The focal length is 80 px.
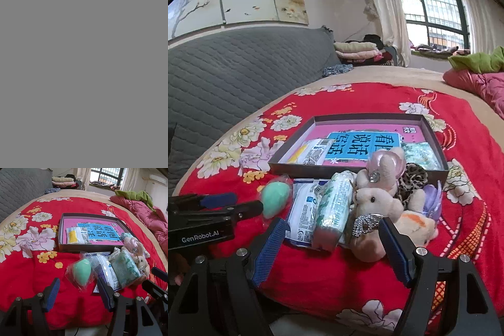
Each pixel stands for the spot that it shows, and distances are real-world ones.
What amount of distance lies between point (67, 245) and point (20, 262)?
0.135m

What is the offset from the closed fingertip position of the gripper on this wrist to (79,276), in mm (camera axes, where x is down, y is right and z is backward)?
(1, -1, -19)

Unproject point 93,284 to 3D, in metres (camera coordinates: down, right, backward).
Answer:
(0.070, 0.022, -0.161)

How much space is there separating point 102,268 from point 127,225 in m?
0.393

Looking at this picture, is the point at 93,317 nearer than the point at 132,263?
Yes

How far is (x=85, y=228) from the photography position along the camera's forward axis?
10.89 inches

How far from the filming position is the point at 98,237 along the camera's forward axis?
275 millimetres

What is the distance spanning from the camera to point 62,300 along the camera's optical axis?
129 millimetres

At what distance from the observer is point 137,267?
15.7 centimetres

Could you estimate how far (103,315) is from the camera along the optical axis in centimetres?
12.3

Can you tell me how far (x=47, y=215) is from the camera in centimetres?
33.2

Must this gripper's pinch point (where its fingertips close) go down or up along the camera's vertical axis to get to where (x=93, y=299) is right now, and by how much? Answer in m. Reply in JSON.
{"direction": "down", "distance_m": 0.052}

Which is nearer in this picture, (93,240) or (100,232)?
(93,240)

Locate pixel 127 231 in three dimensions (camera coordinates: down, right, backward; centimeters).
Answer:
(-9.9, 20.8, -33.1)

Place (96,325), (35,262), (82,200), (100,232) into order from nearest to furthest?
(96,325), (35,262), (100,232), (82,200)

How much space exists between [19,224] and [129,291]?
0.470m

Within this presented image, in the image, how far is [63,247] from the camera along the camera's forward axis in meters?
0.189

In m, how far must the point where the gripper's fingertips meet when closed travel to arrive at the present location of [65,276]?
0.041

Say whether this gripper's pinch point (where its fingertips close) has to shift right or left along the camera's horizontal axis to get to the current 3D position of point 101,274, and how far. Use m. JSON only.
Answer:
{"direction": "right", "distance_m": 0.046}

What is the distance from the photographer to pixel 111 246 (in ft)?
0.693

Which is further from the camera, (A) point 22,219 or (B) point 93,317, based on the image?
(A) point 22,219

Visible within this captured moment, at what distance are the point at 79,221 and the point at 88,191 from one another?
58.48 inches

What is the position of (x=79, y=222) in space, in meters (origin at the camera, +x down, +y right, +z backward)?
(-0.131, -0.018, -0.335)

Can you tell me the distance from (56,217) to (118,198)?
100.8 centimetres

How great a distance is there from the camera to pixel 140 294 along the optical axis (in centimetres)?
16.0

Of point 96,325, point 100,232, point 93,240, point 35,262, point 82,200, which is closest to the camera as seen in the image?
point 96,325

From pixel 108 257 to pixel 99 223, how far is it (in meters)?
0.222
